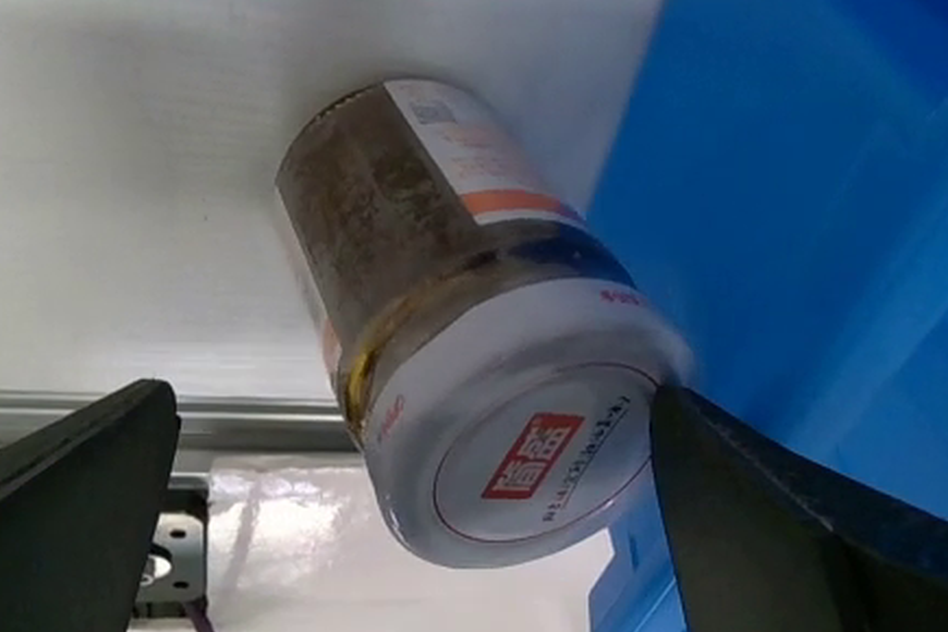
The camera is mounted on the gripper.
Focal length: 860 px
fingertip distance (the blue bin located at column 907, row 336) = 8 cm
